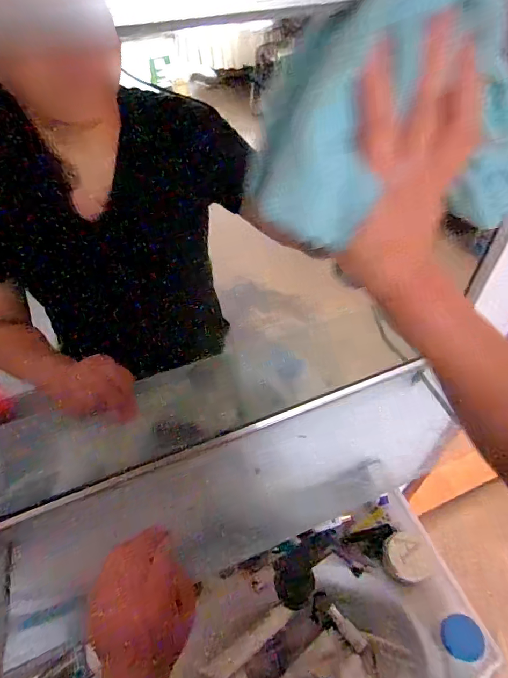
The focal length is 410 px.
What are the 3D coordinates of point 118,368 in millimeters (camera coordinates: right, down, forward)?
(-228, 49, 687)

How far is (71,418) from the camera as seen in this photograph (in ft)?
2.00

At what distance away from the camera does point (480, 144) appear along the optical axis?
0.960ft

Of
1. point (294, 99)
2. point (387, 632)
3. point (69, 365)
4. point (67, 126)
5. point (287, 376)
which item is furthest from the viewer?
point (287, 376)

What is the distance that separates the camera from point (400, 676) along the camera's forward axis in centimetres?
64.5

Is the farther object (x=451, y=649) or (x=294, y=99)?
(x=451, y=649)

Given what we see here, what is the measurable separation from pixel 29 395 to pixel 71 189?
0.29m

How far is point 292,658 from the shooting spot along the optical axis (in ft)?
2.20

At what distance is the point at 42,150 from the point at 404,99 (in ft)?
1.55

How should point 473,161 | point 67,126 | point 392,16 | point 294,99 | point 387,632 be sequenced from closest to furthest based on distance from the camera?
point 392,16
point 294,99
point 473,161
point 67,126
point 387,632

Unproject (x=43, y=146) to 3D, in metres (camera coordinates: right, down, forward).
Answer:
(-0.270, -0.247, 0.523)

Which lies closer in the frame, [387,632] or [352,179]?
[352,179]

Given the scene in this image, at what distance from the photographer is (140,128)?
62.9 cm

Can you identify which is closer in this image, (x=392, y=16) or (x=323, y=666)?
(x=392, y=16)

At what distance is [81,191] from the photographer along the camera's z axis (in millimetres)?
571

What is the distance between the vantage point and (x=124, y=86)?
59.8 cm

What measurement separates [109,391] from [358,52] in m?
0.60

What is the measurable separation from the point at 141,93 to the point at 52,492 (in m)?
0.59

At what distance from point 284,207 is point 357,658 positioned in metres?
0.74

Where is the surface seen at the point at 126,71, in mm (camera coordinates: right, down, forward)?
(-192, -402, 612)

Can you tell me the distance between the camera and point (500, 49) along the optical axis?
0.25 meters

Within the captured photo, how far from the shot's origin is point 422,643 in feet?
2.14

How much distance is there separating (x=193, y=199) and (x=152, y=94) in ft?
0.53
